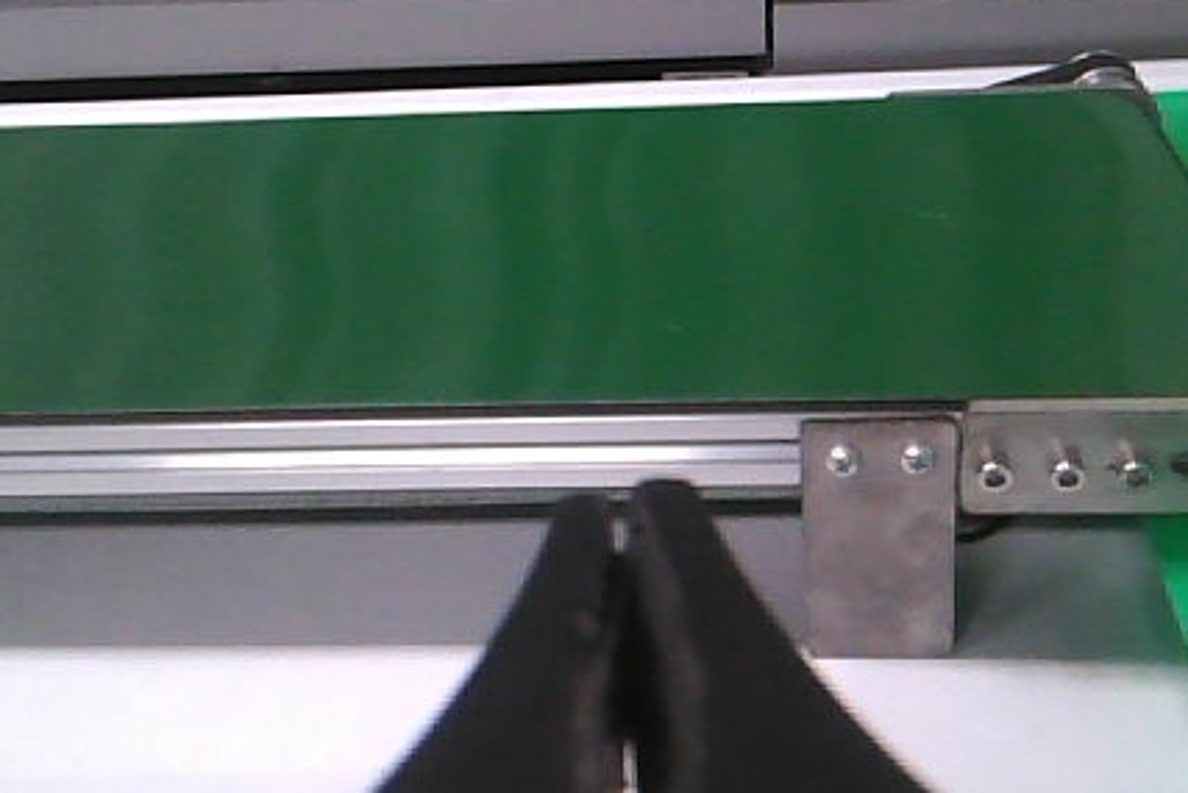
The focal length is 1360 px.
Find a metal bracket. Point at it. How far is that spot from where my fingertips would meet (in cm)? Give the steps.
Where the fingertips would meet: at (641, 591), depth: about 11.7 cm
Metal bracket: at (880, 474), depth: about 28.6 cm
Ahead = object depth - fingertip depth = 28.6 - 11.7 = 16.9 cm
Right of the fingertips: about 5.1 cm
Down from the fingertips: about 2.1 cm
Straight-line distance = sqrt(ahead^2 + right^2 + down^2) = sqrt(16.9^2 + 5.1^2 + 2.1^2) = 17.8 cm
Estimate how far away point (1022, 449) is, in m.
0.278
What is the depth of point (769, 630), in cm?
8.9
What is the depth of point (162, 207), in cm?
38.3
